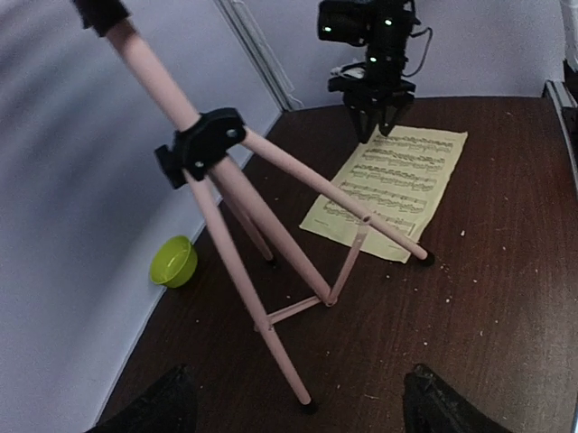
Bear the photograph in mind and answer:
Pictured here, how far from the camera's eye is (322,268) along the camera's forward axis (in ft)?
1.495

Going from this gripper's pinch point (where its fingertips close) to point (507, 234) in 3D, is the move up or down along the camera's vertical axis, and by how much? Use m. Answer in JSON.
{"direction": "up", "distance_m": 0.040}

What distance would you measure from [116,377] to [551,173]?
2.882ft

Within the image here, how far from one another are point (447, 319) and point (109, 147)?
62.5cm

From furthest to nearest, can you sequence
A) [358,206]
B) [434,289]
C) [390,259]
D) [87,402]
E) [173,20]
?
1. [173,20]
2. [87,402]
3. [390,259]
4. [434,289]
5. [358,206]

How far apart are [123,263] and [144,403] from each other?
56.5 cm

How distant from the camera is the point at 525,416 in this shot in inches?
8.47

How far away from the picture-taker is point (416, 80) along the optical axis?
2.142ft

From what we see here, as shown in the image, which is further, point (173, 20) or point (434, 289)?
point (173, 20)

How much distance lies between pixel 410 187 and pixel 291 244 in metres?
0.279

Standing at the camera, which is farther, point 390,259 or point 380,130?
point 380,130

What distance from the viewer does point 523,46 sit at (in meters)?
0.449

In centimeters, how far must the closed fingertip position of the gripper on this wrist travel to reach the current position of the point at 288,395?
30.9

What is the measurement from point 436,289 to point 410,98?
0.943 feet

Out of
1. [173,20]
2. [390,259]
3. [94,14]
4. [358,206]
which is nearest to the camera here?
[94,14]

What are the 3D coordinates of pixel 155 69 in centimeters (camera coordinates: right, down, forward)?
(-8.9, -9.8, 16.0)

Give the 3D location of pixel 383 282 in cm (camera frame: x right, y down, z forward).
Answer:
(11.8, 7.8, 39.8)

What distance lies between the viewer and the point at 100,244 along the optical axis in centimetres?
49.7

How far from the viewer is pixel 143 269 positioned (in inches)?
22.55

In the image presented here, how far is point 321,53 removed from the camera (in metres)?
0.707

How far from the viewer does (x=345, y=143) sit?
2.050 ft

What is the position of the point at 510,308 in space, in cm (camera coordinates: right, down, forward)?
(25.7, 10.0, 29.5)

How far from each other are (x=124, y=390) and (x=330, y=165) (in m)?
0.612

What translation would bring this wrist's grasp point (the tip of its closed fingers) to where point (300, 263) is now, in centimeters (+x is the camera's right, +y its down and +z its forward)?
(0.2, -1.3, 22.1)

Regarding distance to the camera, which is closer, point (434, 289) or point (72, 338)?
point (434, 289)

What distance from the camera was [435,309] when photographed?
0.342 m

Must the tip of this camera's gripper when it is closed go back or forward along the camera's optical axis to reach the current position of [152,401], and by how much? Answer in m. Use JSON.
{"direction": "back", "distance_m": 0.027}
